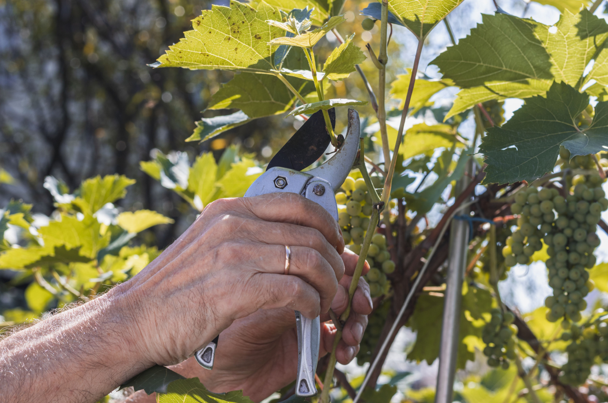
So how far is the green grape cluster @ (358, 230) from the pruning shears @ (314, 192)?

About 103 mm.

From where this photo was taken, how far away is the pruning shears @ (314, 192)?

About 465 mm.

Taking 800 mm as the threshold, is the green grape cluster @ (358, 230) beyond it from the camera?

No.

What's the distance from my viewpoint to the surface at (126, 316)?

About 448 mm.

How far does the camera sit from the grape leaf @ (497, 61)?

About 521 mm.

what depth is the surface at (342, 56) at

About 432 mm.

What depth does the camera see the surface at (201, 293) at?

About 433 mm.

